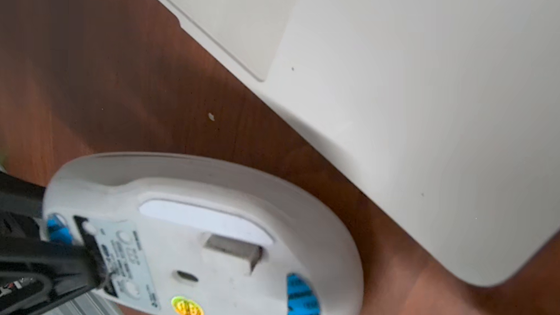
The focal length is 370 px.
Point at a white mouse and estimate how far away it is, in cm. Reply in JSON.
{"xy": [229, 254], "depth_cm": 10.7}
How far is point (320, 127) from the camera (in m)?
0.11
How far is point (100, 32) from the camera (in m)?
0.18
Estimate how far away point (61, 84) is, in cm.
21.1
